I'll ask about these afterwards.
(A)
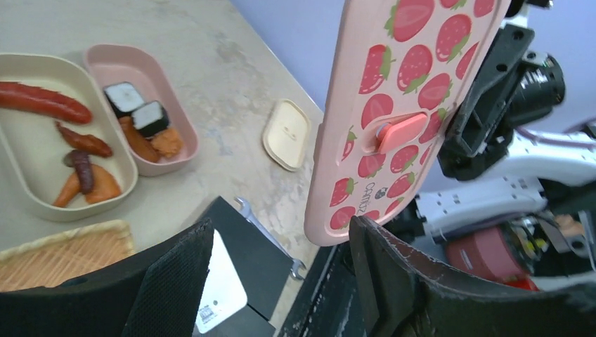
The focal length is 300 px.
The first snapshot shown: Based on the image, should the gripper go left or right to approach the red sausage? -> Left
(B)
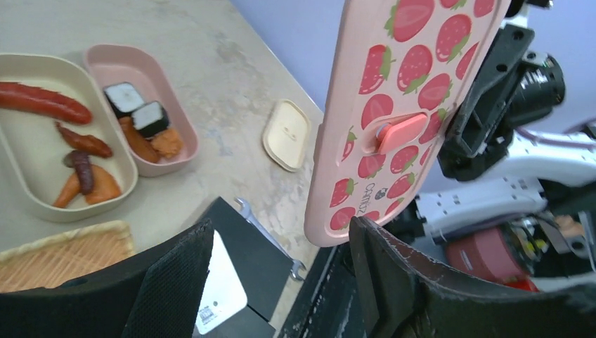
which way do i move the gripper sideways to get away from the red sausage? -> Right
